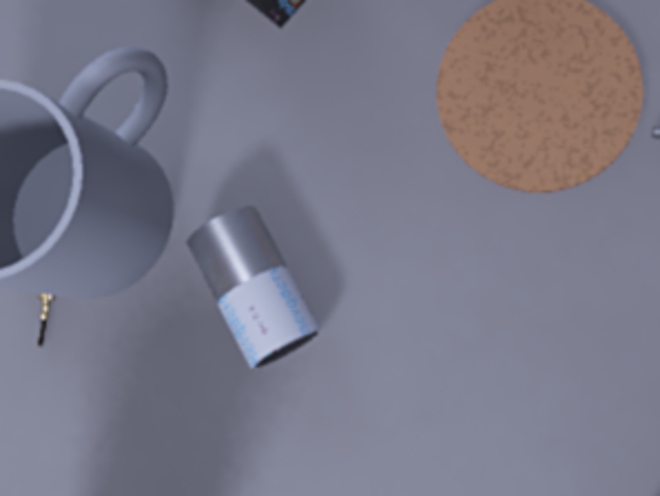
How far is the coaster seen at (539, 91) from where the picture was taken?
47.8 cm

Estimate depth: the battery seen at (253, 286).
46.5 cm

Where along the depth axis is the mug seen at (16, 184), counting from the camera?
51.8 cm

Find the depth of the surface at (636, 91).
46.9 cm

